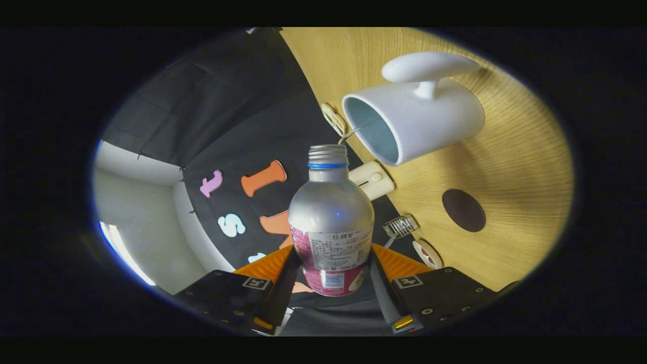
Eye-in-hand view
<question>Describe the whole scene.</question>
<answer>A fisheye view shows a gripper with orange fingers around a silver metal bottle with a pink lower part. Behind it, a white mug lies on its side on a wood-grain surface with a dark round spot and a few small items. On the left, colorful letter shapes sit on a black surface.</answer>
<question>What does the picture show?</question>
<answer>A gripper holds a silver and pink bottle in front of a wood-grain surface with a white mug and a black area with colorful letters.</answer>
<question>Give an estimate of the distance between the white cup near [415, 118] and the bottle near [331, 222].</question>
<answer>7.9 cm</answer>
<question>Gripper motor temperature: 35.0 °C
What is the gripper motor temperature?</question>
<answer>The gripper motor temperature is 35.0 °C.</answer>
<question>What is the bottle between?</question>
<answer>The gripper's fingers</answer>
